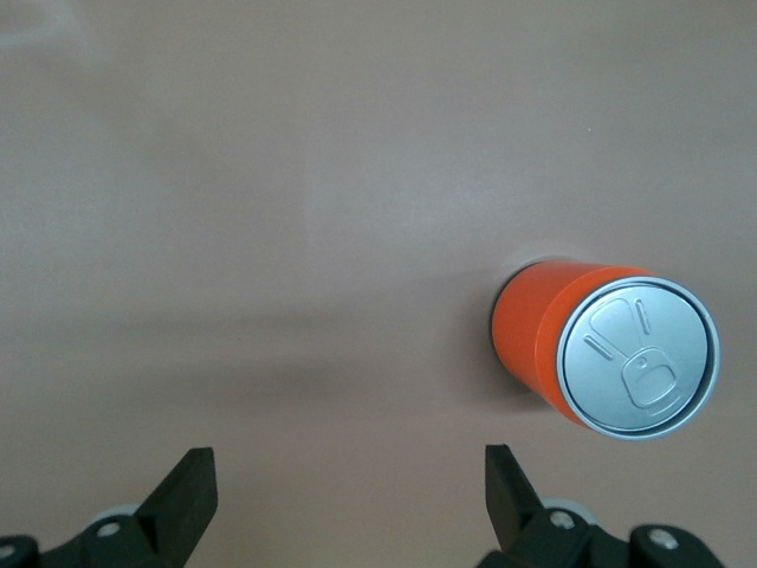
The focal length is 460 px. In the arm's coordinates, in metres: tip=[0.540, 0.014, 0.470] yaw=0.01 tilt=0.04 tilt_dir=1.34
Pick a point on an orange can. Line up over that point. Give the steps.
Orange can: at (613, 343)
Going straight down, the gripper lands at: (367, 303)
Gap right in the image ≈ 0.247 m
Gap up in the image ≈ -0.022 m
Image right, in the arm's axes = (cos(yaw), sin(yaw)) = (cos(0.01), sin(0.01)) = (1.000, 0.010)
Image up, in the arm's axes = (-sin(yaw), cos(yaw)) = (-0.010, 1.000)
Move = gap right × image right + gap up × image up = 0.247 × (1.000, 0.010) + (-0.022) × (-0.010, 1.000) = (0.247, -0.020) m
Target = tip + move = (0.540, 0.014) + (0.247, -0.020) = (0.787, -0.006) m
Distance to move = √(0.247² + (-0.020)²) = 0.248 m
Lined up to begin with (within 0.02 m)? 0.248 ≥ 0.02, so no
